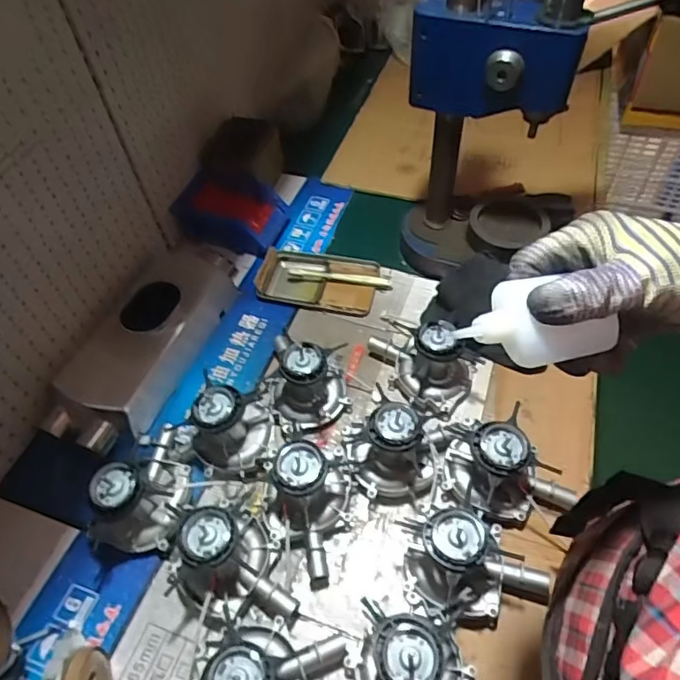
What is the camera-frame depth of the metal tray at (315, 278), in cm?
88.6
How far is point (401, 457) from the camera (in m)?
0.60
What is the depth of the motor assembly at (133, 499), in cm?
62.8
